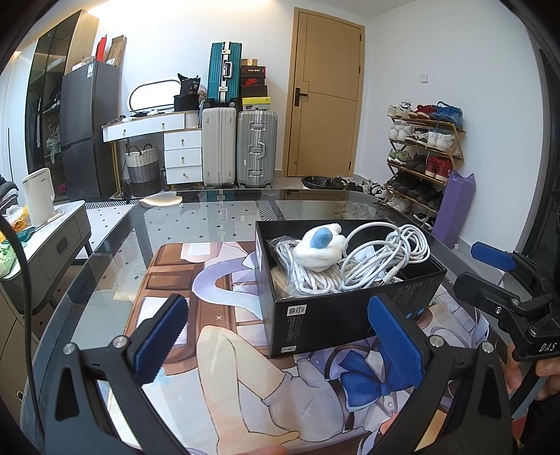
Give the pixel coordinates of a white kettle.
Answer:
[39, 201]

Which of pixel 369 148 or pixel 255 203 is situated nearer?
pixel 255 203

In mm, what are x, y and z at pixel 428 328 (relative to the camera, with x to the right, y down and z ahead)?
(172, 110, 184)

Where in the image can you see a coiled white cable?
[389,254]

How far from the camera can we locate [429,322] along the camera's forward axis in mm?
193

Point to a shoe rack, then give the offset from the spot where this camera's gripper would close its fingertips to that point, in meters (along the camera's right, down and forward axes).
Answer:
(424, 158), offset (1.152, -0.628, 1.223)

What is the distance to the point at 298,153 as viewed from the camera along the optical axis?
2.350 metres

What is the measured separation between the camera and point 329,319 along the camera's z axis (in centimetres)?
14.8

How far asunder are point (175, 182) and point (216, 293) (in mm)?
1829

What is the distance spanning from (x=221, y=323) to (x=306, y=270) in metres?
0.100

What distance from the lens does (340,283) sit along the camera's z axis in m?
0.163

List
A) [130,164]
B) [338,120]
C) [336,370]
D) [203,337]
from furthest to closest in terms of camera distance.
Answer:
[338,120]
[130,164]
[203,337]
[336,370]

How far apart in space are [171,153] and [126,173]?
627 millimetres

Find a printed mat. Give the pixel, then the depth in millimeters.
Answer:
(217,368), 147 millimeters

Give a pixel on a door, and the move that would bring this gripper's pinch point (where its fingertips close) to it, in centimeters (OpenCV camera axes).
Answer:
(322, 95), offset (49.1, -159.2, 191.2)

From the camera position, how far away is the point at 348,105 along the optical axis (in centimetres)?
215.8

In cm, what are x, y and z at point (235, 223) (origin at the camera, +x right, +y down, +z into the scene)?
(-8.2, -1.7, 40.1)

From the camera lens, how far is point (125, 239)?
12.15 inches

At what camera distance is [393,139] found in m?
1.482

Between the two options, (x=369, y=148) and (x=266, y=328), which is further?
(x=369, y=148)

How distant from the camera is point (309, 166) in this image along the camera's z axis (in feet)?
8.094

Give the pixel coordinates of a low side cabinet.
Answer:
(53, 242)

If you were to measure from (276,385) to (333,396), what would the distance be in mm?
47
